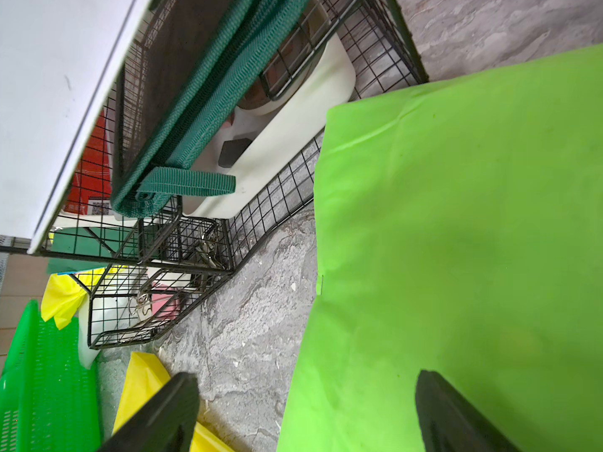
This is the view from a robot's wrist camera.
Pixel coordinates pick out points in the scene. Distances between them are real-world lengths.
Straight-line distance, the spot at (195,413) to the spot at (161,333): 0.316 metres.
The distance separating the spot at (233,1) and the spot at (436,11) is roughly 0.138 metres.
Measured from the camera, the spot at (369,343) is 0.133 metres away.
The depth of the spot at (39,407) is 0.410 metres.
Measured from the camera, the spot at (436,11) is 0.185 metres away.
